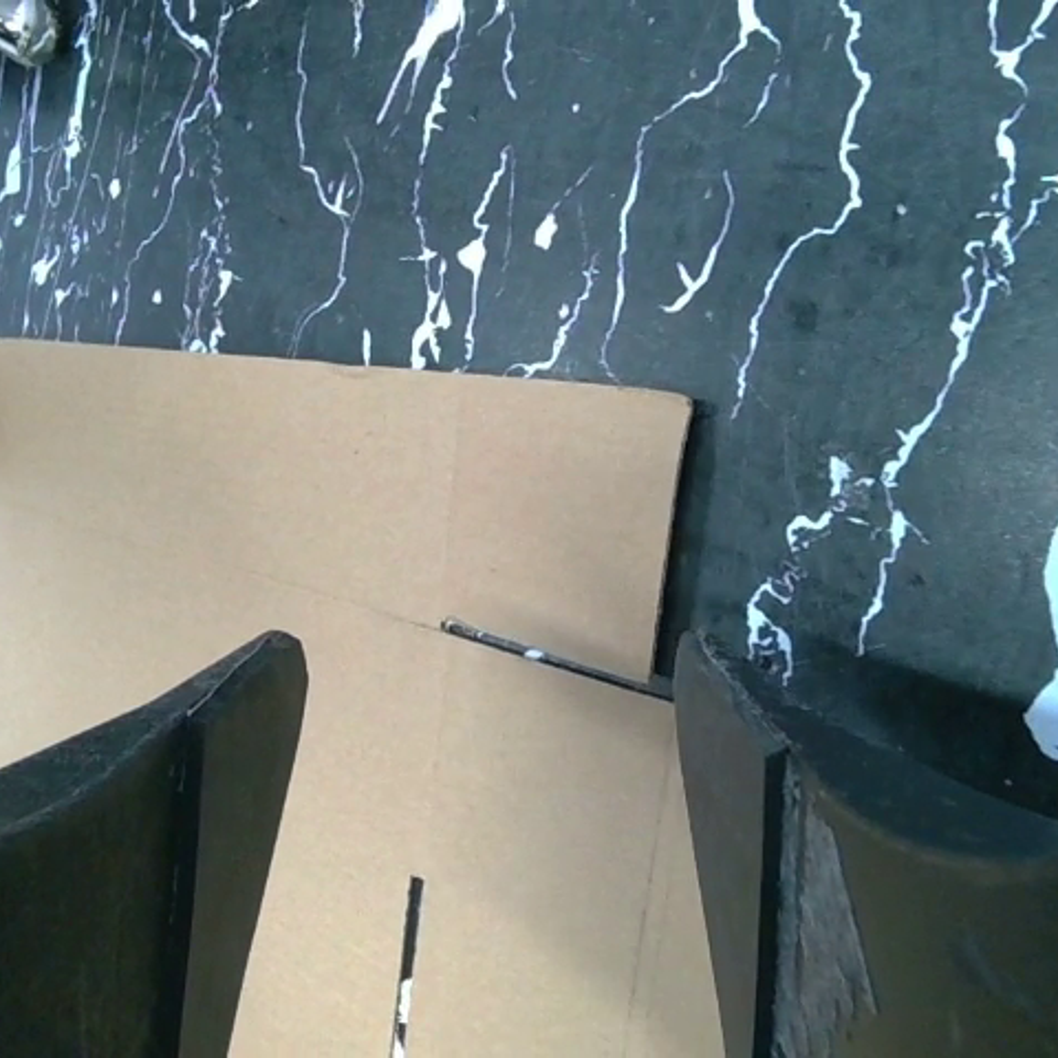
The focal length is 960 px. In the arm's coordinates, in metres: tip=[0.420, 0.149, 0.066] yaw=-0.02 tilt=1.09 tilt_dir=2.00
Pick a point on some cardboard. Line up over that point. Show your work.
Cardboard: pixel (223, 497)
Going straight down, the gripper lands at: (653, 636)
Offset right in the picture ≈ -0.142 m
Offset up in the picture ≈ 0.037 m
Picture right, in the arm's axes = (cos(yaw), sin(yaw)) = (cos(-0.02), sin(-0.02)) = (1.000, -0.020)
Picture up, in the arm's axes = (-sin(yaw), cos(yaw)) = (0.020, 1.000)
Move = offset right × picture right + offset up × picture up = -0.142 × (1.000, -0.020) + 0.037 × (0.020, 1.000) = (-0.141, 0.040) m
New position = tip + move = (0.420, 0.149) + (-0.141, 0.040) = (0.279, 0.189) m
Length of the move = √((-0.141)² + 0.040²) = 0.147 m
Lined up before the move (within 0.02 m)? 0.147 ≥ 0.02, so no
